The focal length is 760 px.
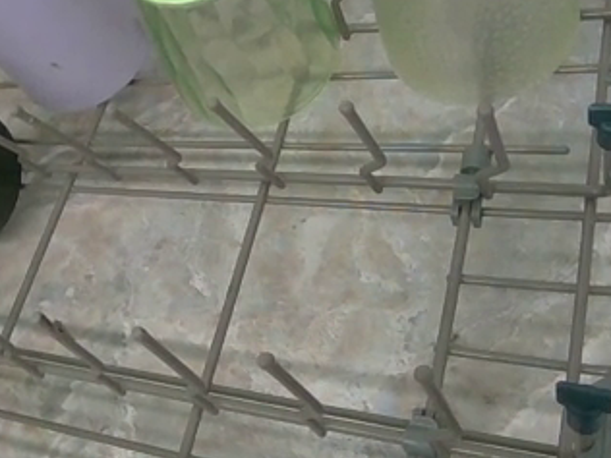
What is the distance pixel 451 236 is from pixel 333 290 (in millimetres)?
56

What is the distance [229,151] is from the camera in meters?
0.40

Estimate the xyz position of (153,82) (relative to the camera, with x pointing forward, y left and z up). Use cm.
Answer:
(41.7, 8.5, 8.2)

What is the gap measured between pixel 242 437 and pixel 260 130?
140 mm

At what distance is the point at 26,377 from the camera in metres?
0.36

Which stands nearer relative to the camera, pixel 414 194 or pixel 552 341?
pixel 552 341

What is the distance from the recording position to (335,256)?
35.1cm

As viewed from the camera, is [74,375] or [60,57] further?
[60,57]

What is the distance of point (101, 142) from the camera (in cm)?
42.7

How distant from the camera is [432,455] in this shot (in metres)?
0.25

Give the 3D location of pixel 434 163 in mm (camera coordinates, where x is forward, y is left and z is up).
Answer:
(360, -59, 30)

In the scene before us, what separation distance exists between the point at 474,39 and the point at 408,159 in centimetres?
9.2

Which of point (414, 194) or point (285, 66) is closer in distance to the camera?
point (285, 66)

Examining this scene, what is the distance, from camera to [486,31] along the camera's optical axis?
277 mm

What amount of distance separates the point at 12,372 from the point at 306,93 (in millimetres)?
201

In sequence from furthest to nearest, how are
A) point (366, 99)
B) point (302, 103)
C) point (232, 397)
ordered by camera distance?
point (366, 99) → point (302, 103) → point (232, 397)

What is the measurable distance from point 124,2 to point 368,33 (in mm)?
126

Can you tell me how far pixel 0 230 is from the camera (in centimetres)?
38.4

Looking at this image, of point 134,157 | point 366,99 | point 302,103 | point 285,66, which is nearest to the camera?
point 285,66

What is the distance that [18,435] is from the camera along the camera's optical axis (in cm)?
34.9

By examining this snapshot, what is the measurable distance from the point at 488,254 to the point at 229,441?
136 mm

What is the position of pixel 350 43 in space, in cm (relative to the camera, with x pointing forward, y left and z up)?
(40.1, -2.3, 9.7)

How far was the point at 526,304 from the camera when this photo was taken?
315 mm
